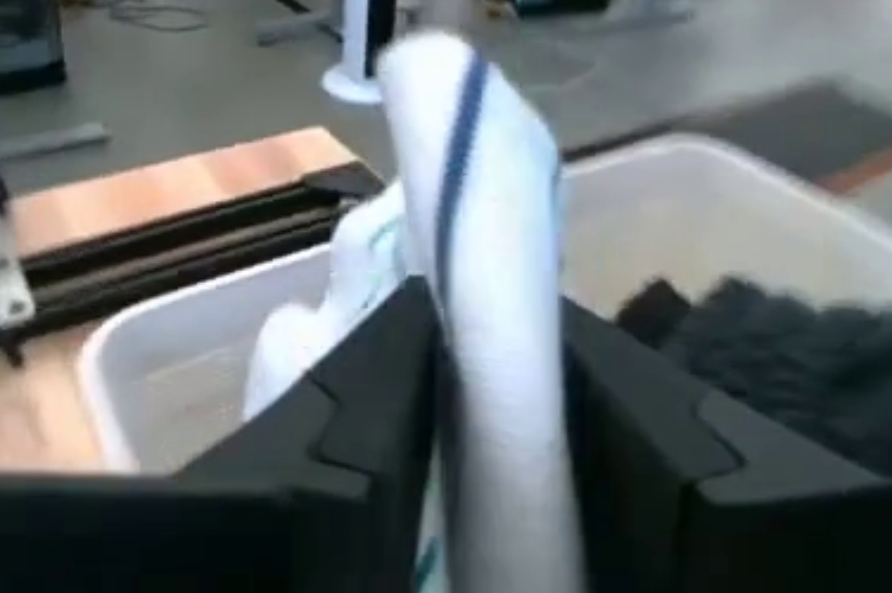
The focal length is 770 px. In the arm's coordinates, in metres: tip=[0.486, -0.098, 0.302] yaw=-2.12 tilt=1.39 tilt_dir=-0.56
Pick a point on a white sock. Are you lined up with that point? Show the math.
White sock: pixel (475, 205)
Going straight down, the gripper lands at: (479, 337)
Error right in the image: about -0.003 m
Error up in the image: about -0.004 m
Image right, in the arm's axes = (cos(yaw), sin(yaw)) = (cos(-2.12), sin(-2.12)) = (-0.522, -0.853)
Image up, in the arm's axes = (-sin(yaw), cos(yaw)) = (0.853, -0.522)
Move = error right * image right + error up * image up = -0.003 * (-0.522, -0.853) + (-0.004) * (0.853, -0.522) = (-0.002, 0.005) m
Goal = tip + move = (0.486, -0.098) + (-0.002, 0.005) = (0.484, -0.093) m
Length of the move = sqrt((-0.002)^2 + 0.005^2) = 0.005 m
Lined up (within 0.02 m)? 0.005 < 0.02, so yes
